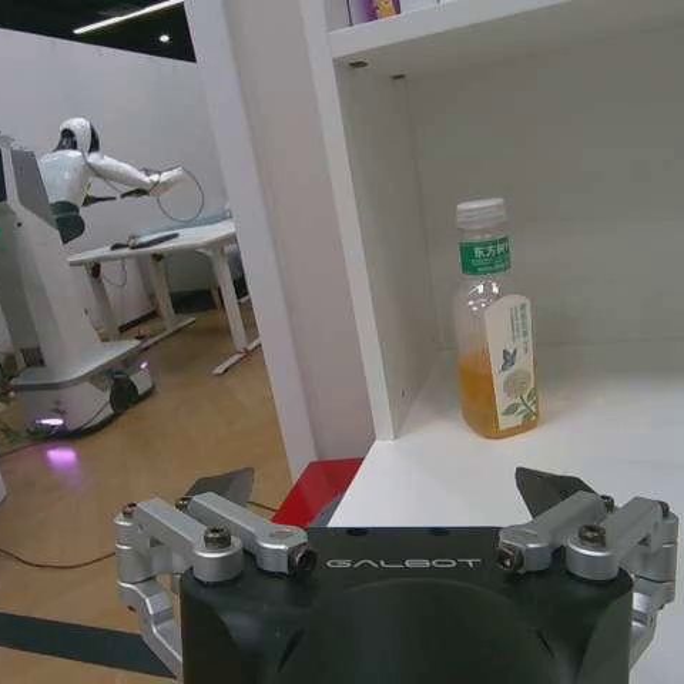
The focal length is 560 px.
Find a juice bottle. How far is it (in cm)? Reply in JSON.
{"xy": [499, 392], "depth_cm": 47.8}
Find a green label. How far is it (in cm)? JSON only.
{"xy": [486, 257], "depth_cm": 45.7}
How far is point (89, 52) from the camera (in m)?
4.105
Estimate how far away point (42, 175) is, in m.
2.615
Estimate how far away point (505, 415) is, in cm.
48.6
